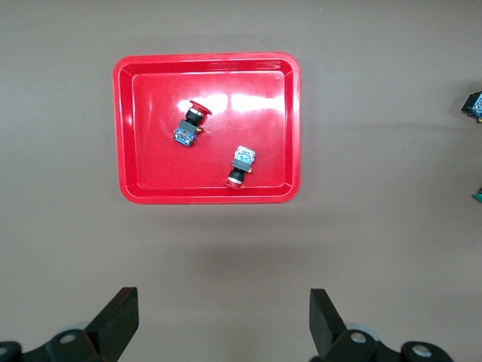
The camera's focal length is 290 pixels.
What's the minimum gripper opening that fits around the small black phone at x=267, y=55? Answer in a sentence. I'd need a view that shows the small black phone, and this one doesn't.
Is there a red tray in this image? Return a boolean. True
